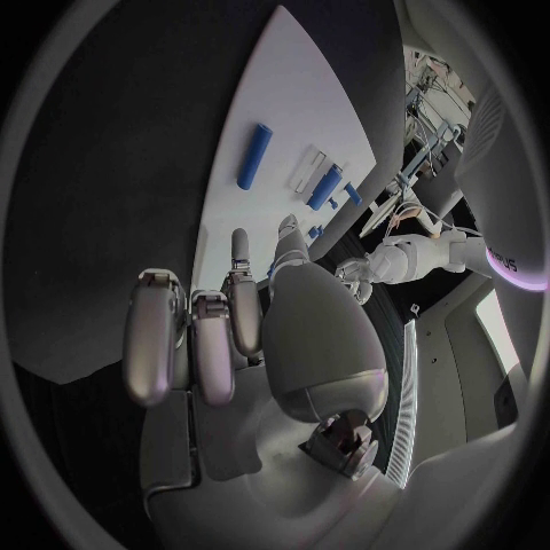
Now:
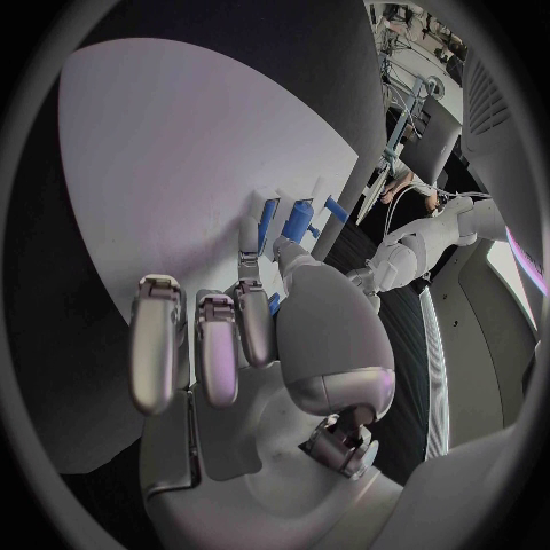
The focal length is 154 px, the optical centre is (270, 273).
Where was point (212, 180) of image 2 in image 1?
[300, 117]
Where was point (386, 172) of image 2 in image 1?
[397, 197]
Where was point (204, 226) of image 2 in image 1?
[284, 142]
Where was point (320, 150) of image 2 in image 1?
[353, 140]
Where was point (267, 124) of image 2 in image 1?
[333, 105]
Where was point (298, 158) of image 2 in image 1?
[340, 137]
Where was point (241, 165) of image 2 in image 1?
[314, 120]
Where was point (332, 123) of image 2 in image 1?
[365, 125]
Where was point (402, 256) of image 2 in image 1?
[396, 255]
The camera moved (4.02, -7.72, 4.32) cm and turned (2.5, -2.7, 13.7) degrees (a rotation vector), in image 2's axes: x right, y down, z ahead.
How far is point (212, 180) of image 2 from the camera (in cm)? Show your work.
In image 1: (300, 117)
Lens distortion: too large to triangulate
Depth by eye: about 8.2 cm
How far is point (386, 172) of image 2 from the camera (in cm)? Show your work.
In image 1: (397, 197)
Lens distortion: too large to triangulate
Depth by eye: about 110.5 cm
